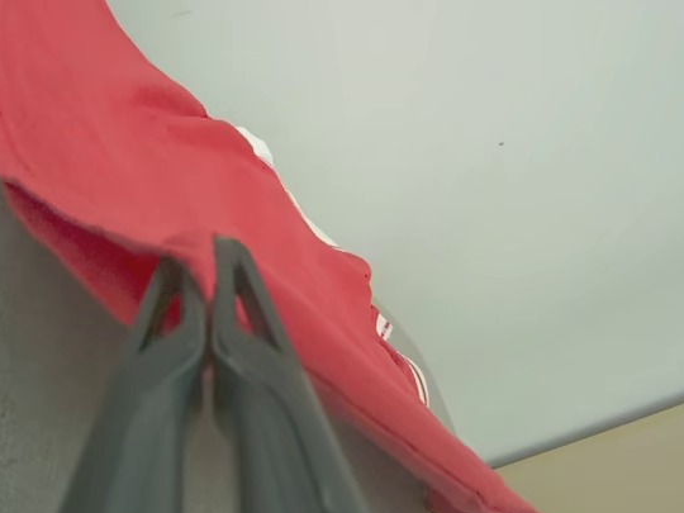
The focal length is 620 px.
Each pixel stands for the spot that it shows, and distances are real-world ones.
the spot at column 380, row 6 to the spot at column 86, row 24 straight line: 38.8 cm
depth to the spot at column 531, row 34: 70.5 cm
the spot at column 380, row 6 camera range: 63.3 cm
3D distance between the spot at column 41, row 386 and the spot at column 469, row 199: 68.8 cm
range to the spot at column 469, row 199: 82.3 cm
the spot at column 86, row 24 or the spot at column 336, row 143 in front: The spot at column 86, row 24
